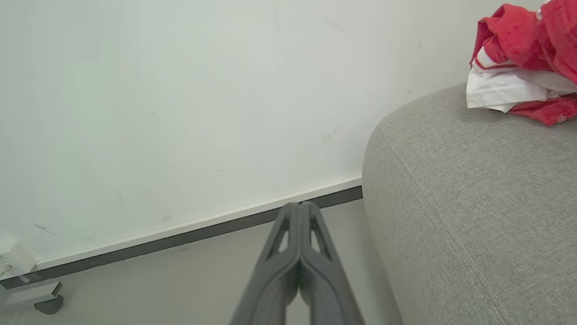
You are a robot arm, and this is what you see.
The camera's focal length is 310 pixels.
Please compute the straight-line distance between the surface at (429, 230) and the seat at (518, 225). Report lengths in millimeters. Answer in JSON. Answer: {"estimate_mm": 71}
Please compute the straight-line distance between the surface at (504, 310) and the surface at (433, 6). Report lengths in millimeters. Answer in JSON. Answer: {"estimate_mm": 555}
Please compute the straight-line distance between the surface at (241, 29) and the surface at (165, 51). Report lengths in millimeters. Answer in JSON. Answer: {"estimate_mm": 151}
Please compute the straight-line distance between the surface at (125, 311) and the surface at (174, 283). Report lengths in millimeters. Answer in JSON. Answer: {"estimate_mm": 121}
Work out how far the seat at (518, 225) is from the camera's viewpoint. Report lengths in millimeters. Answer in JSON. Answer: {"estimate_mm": 203}
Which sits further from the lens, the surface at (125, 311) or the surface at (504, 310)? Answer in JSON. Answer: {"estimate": "surface at (125, 311)"}
